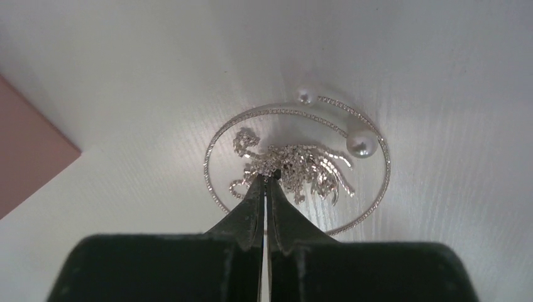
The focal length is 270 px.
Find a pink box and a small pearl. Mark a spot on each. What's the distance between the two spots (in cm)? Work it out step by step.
Pink box: pixel (38, 151), depth ≈ 15.6 cm
Small pearl: pixel (361, 139), depth ≈ 14.4 cm
Difference across the image ≈ 18.4 cm
Depth difference = 15.6 − 14.4 = 1.2 cm
Total distance = √(difference across the image² + depth difference²) = √(18.4² + 1.2²) = 18.4 cm
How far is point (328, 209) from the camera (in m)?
0.18
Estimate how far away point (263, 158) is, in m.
0.16
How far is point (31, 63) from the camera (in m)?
0.15
